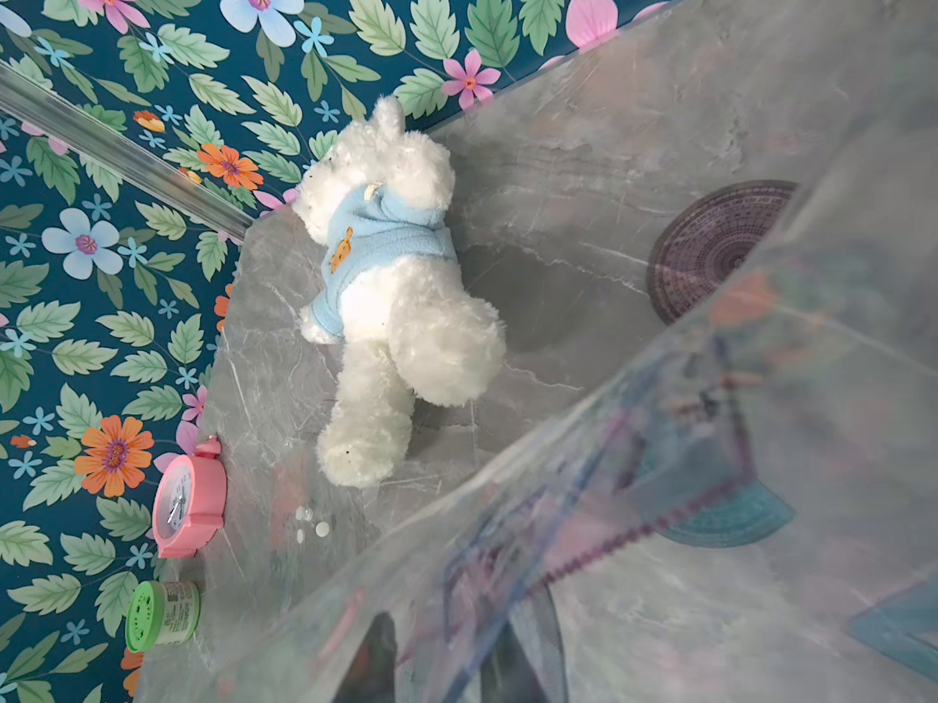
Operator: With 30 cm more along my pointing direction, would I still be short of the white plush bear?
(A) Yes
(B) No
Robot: (B) No
